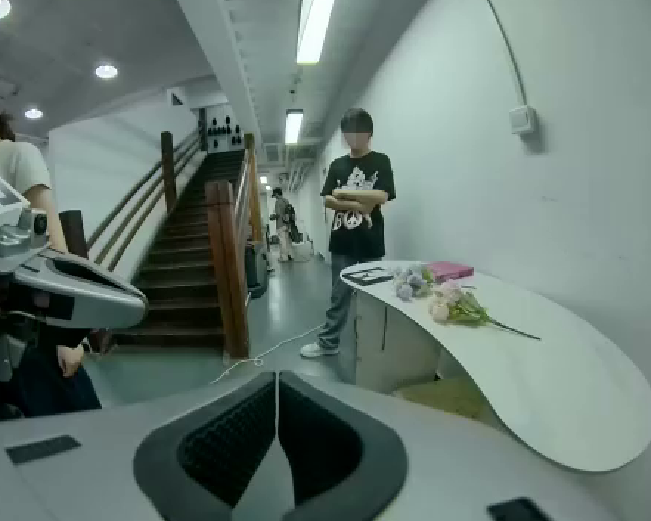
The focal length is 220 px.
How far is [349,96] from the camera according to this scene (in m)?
2.242

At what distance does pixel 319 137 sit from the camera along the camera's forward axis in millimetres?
3745

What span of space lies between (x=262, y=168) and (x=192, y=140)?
1.682m

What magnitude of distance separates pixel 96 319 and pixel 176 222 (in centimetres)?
344.0

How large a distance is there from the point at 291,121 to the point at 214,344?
9.105 feet

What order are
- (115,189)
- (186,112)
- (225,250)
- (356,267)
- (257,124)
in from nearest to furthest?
1. (356,267)
2. (225,250)
3. (115,189)
4. (257,124)
5. (186,112)

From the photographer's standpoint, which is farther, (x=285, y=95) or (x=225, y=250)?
(x=285, y=95)

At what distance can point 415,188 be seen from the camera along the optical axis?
1.388 metres

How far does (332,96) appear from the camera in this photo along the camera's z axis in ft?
8.692

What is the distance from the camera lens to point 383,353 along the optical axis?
2.924 ft

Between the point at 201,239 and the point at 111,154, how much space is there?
150.5 centimetres

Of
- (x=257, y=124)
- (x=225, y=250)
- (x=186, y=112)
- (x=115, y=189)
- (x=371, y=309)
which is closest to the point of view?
(x=371, y=309)

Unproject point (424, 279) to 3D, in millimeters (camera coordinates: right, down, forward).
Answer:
(327, 61, 729)

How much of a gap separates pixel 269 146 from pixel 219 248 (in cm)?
352.4

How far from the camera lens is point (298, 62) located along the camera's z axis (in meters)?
1.425

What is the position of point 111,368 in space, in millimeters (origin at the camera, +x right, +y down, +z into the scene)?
(-1705, 902, 1179)

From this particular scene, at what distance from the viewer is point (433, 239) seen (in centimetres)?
126.6

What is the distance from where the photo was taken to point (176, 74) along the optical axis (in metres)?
3.217

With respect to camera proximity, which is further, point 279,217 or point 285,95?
point 279,217

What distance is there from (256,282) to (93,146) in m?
2.478

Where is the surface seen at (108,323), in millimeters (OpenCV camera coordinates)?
(-153, 46, 109)

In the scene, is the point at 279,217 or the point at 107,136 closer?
the point at 107,136

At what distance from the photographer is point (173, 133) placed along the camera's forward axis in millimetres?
3175
